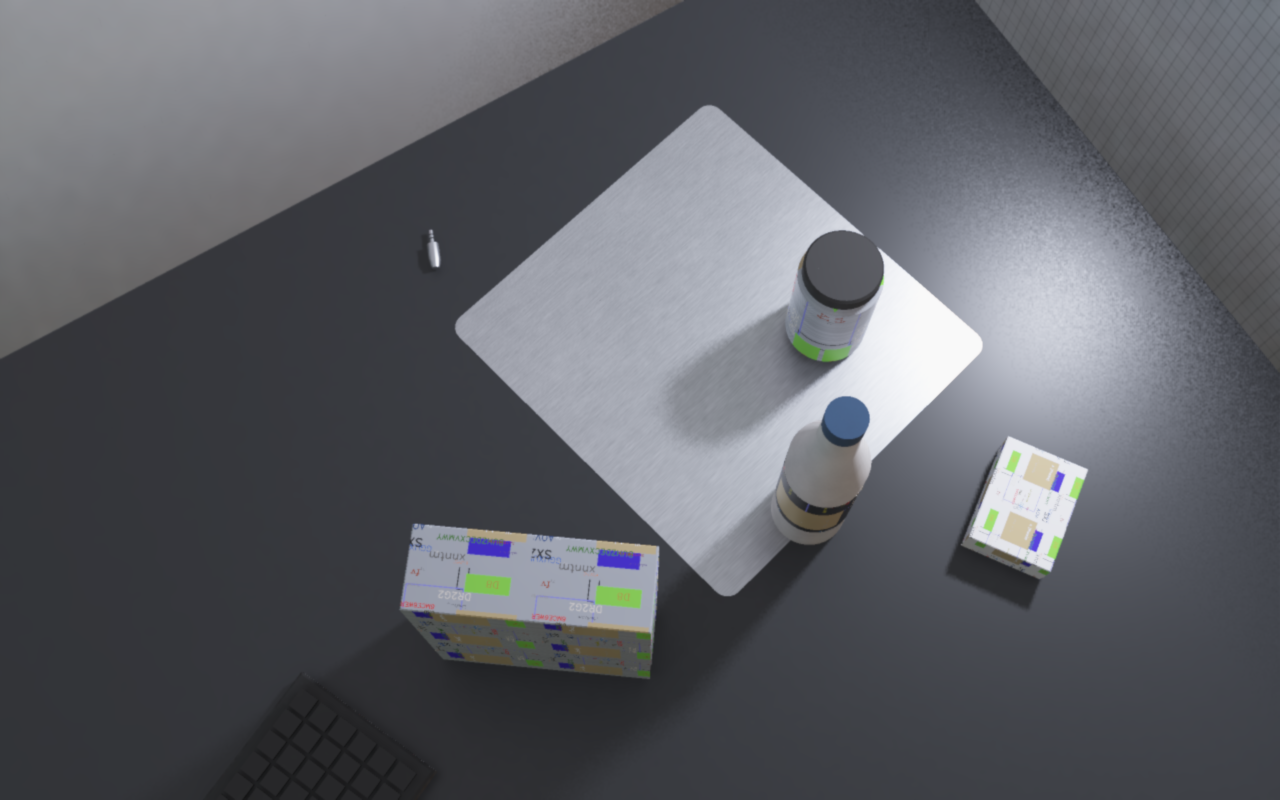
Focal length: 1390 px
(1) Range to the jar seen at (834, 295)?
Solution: 105.2 cm
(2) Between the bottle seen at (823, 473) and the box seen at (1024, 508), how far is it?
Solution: 22.2 cm
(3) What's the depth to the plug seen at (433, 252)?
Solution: 118.9 cm
